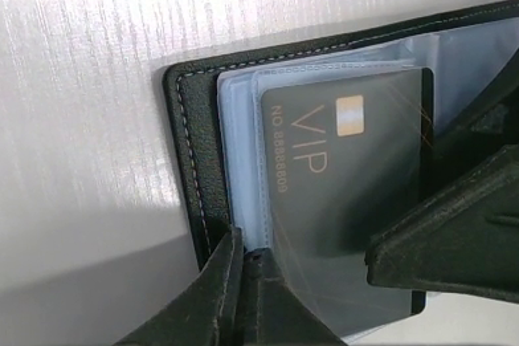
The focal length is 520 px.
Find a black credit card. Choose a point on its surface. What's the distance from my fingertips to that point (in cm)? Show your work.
Where the fingertips would meet: pixel (253, 258), depth ≈ 14.9 cm
Black credit card: pixel (347, 141), depth ≈ 15.3 cm
Forward = object depth - fingertip depth = 15.3 - 14.9 = 0.4 cm
Right of the fingertips ≈ 2.7 cm
Down from the fingertips ≈ -3.4 cm
Straight-line distance = sqrt(forward^2 + right^2 + down^2) = sqrt(0.4^2 + 2.7^2 + (-3.4)^2) = 4.4 cm
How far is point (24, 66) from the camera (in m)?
0.116
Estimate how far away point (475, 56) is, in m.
0.187
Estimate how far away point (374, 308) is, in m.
0.176
